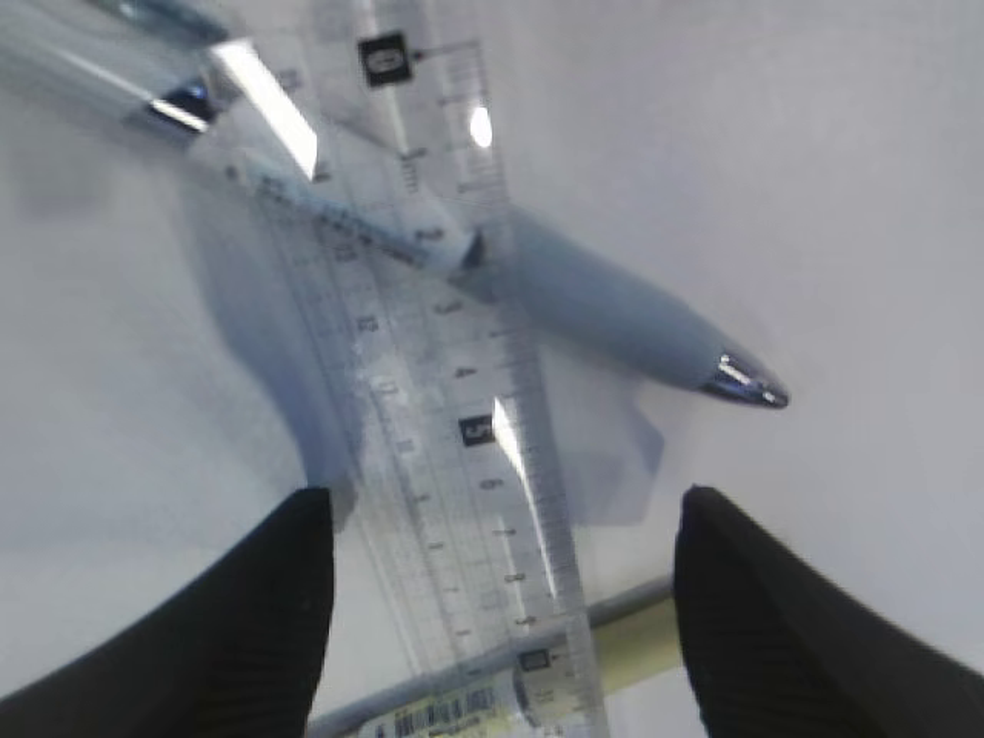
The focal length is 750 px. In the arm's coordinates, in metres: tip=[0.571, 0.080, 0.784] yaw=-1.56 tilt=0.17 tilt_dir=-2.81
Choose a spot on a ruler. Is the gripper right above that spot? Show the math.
Ruler: pixel (428, 365)
Going straight down, the gripper lands at: (506, 528)
Gap right in the picture ~ -0.012 m
Gap up in the picture ~ 0.032 m
Picture right, in the arm's axes = (cos(yaw), sin(yaw)) = (cos(-1.56), sin(-1.56)) = (0.011, -1.000)
Picture up, in the arm's axes = (-sin(yaw), cos(yaw)) = (1.000, 0.011)
Move = gap right * picture right + gap up * picture up = -0.012 * (0.011, -1.000) + 0.032 * (1.000, 0.011) = (0.032, 0.012) m
New position = tip + move = (0.571, 0.080) + (0.032, 0.012) = (0.603, 0.092) m
Distance to move = sqrt(0.032**2 + 0.012**2) = 0.034 m
Lined up (within 0.02 m)? 0.034 >= 0.02, so no
